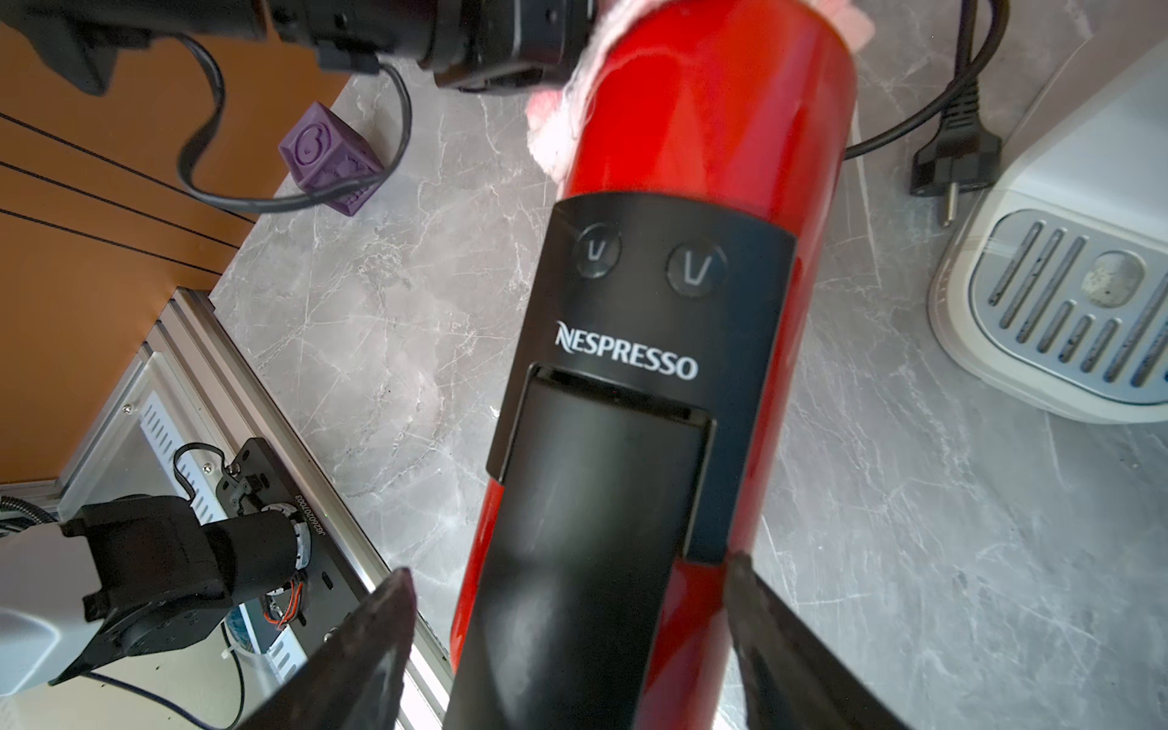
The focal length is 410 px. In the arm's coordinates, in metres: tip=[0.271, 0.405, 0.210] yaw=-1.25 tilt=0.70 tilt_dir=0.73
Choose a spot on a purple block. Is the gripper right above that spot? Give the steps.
Purple block: pixel (332, 162)
Spot straight below the gripper: (573, 590)
Offset right in the picture ≈ -0.266 m
Offset up in the picture ≈ 0.245 m
Picture right, in the arm's axes = (cos(yaw), sin(yaw)) = (cos(-1.25), sin(-1.25)) = (0.315, -0.949)
Picture up, in the arm's axes = (-sin(yaw), cos(yaw)) = (0.949, 0.315)
Move = offset right · picture right + offset up · picture up = -0.266 · (0.315, -0.949) + 0.245 · (0.949, 0.315) = (0.149, 0.330) m
Target = tip + move = (0.271, 0.405) + (0.149, 0.330) = (0.420, 0.735) m
Distance to move = √(0.149² + 0.330²) = 0.362 m
Lined up (within 0.02 m)? 0.362 ≥ 0.02, so no
